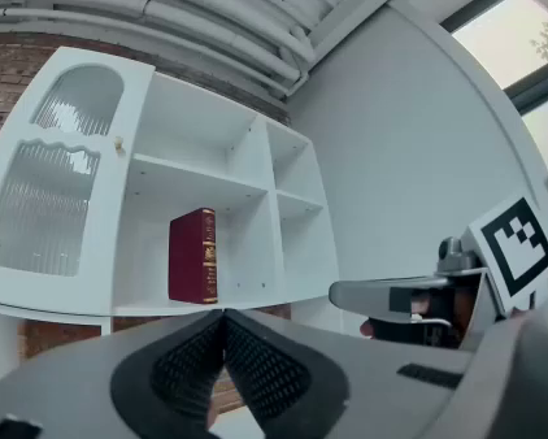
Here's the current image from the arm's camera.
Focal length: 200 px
Q: Find the distance between the white shelf at 238,183 and the camera. [centimeters]
A: About 51.7 cm
Q: Work out how far the red book at 192,257 is from the camera's viewpoint. [centimeters]
A: About 42.4 cm
Q: Checking: how far is the surface at 213,183 from my camera right now in centimeters?
A: About 49.6 cm
